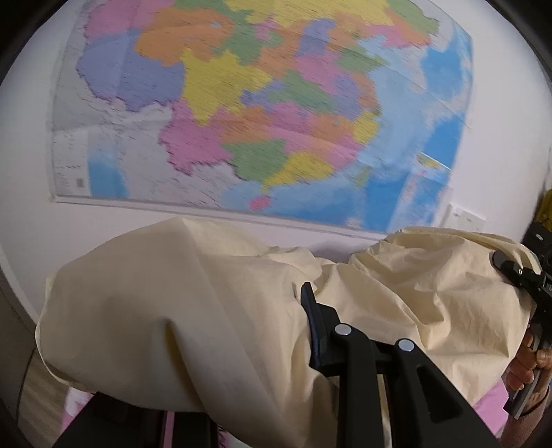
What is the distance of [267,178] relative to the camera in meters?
0.346

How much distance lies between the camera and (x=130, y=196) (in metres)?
0.335

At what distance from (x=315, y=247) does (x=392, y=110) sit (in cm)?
31.2

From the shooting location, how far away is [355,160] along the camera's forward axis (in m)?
0.336

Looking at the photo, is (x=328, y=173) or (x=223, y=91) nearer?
(x=223, y=91)

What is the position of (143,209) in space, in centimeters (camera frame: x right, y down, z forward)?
(-25.4, -5.2, 35.3)

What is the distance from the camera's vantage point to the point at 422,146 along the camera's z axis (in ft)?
1.055

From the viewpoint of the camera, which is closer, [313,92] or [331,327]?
[331,327]

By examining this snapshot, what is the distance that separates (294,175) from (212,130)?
0.155 meters

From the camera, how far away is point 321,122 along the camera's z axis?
0.299 m

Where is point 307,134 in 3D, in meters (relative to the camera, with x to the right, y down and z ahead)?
(0.052, -0.161, 0.310)

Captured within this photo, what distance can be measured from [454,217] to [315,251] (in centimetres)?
40.6

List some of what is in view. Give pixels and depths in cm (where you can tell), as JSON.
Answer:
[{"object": "wall map", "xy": [259, 103], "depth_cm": 27.7}, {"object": "cream garment", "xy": [173, 310]}]

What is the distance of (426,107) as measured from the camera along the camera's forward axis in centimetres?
27.7

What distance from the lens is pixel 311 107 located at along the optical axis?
285 mm

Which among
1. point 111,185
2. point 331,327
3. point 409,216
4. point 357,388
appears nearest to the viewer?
point 357,388

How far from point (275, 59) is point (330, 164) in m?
0.199

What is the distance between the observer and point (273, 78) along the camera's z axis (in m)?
0.256
